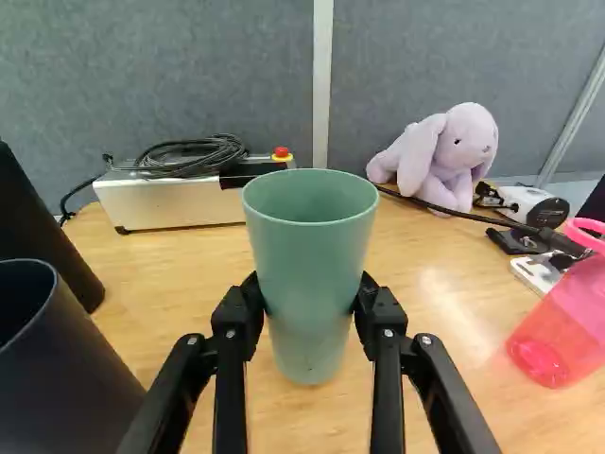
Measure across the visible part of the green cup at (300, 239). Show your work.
Physical span ≈ 14.1 cm
Endpoints: (275, 353), (316, 169)
Span in pixels = sqrt((316 - 275)^2 + (353 - 169)^2) = 189 px
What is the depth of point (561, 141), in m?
0.741
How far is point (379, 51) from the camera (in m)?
0.511
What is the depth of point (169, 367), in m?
0.105
